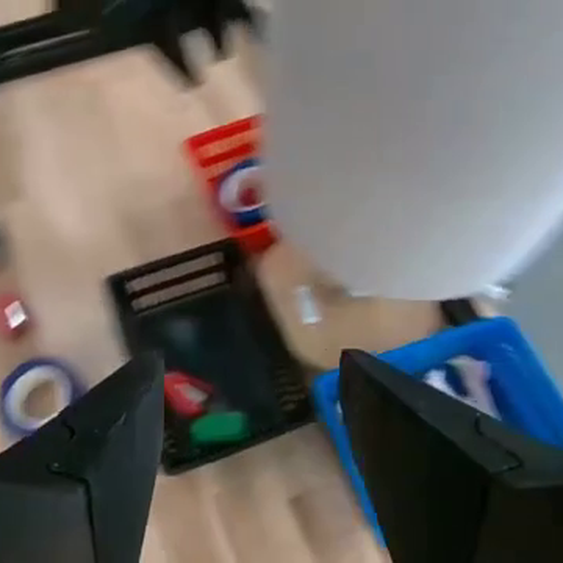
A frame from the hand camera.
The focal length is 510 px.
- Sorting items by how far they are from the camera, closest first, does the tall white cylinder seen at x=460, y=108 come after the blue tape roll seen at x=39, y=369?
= no
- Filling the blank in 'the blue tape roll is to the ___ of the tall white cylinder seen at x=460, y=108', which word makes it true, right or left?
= left
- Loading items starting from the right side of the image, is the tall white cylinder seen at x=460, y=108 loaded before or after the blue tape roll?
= before
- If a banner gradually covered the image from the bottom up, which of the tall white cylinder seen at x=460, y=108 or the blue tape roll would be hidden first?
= the blue tape roll
